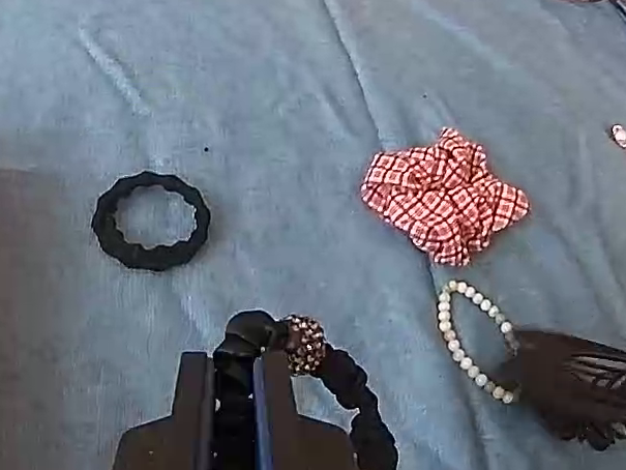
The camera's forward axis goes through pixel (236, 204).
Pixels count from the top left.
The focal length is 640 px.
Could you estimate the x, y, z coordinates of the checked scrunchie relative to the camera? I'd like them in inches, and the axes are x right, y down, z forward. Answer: (4.3, -0.2, 12.9)
